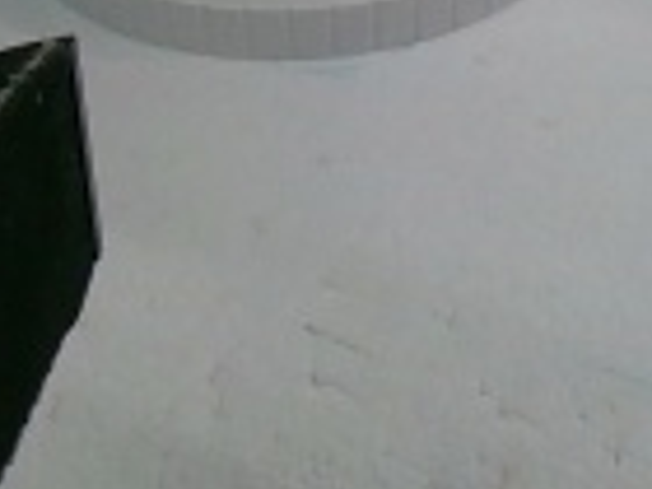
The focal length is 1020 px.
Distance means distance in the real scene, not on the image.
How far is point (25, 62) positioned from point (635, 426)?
12.3 centimetres

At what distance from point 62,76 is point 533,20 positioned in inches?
6.40

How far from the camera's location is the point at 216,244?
0.205m

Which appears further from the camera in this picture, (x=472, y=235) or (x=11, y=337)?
(x=472, y=235)

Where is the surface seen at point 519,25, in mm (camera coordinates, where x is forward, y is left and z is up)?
(243, -47, 54)

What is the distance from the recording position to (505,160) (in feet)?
0.707

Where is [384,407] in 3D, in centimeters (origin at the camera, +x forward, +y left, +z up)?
(18.1, -1.0, -2.8)

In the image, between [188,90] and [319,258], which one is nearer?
[319,258]

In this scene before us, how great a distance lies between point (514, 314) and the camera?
0.629 ft

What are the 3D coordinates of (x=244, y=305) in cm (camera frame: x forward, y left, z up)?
(19.6, 1.5, -1.1)

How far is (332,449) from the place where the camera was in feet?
0.580

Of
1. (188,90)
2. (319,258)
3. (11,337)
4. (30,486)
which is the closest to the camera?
(11,337)

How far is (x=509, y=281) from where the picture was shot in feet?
0.644

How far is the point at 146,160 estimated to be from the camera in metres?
0.220

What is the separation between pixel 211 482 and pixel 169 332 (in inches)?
1.23

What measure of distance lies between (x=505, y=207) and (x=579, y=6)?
6.9 cm

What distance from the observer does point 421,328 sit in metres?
0.191

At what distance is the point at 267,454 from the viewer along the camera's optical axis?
0.579ft

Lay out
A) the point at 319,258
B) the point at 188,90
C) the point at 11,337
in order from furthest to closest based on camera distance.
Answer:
1. the point at 188,90
2. the point at 319,258
3. the point at 11,337

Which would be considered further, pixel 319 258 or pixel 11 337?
pixel 319 258

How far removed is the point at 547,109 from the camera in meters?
0.225

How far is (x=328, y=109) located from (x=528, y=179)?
0.158 ft
